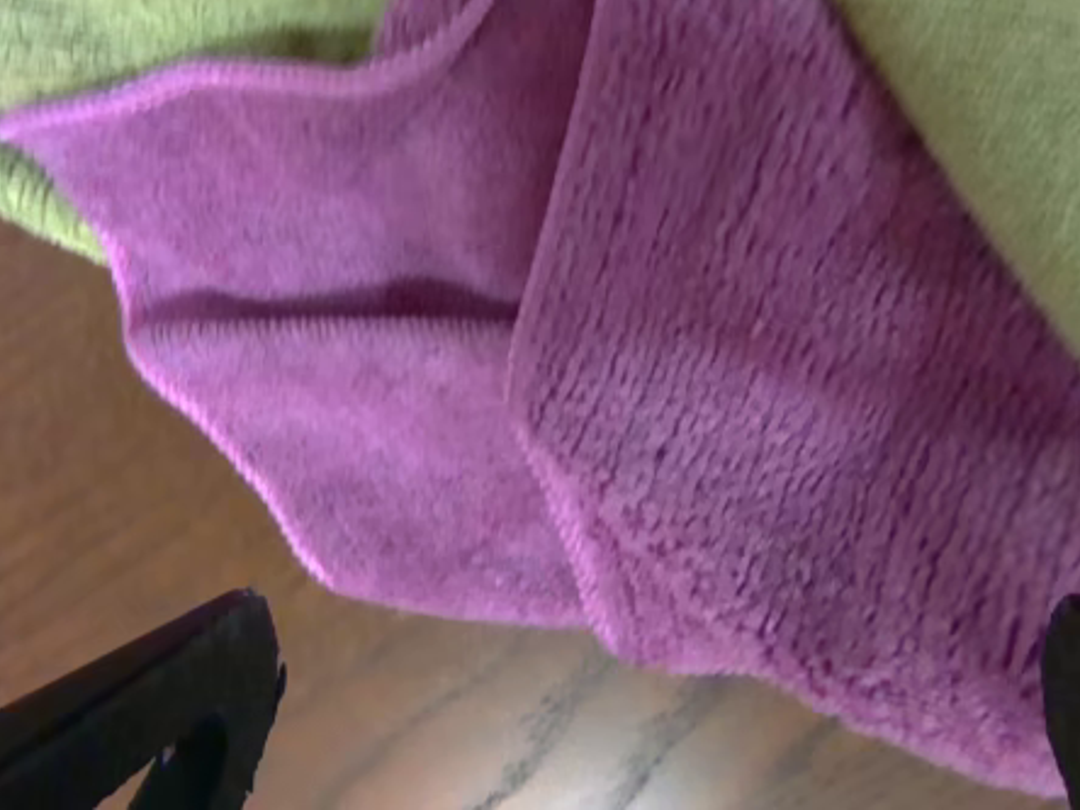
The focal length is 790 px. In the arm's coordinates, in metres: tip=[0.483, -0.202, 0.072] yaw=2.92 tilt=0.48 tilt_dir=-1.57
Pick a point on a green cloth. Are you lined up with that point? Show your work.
Green cloth: at (27, 18)
Going straight down, the gripper lands at: (691, 539)
Gap right in the picture ~ -0.124 m
Gap up in the picture ~ 0.102 m
Picture right, in the arm's axes = (cos(yaw), sin(yaw)) = (cos(2.92), sin(2.92)) = (-0.976, 0.220)
Picture up, in the arm's axes = (-sin(yaw), cos(yaw)) = (-0.220, -0.976)
Move = gap right * picture right + gap up * picture up = -0.124 * (-0.976, 0.220) + 0.102 * (-0.220, -0.976) = (0.099, -0.127) m
New position = tip + move = (0.483, -0.202) + (0.099, -0.127) = (0.582, -0.329) m
Length of the move = sqrt(0.099**2 + (-0.127)**2) = 0.161 m
Lined up (within 0.02 m)? 0.161 >= 0.02, so no
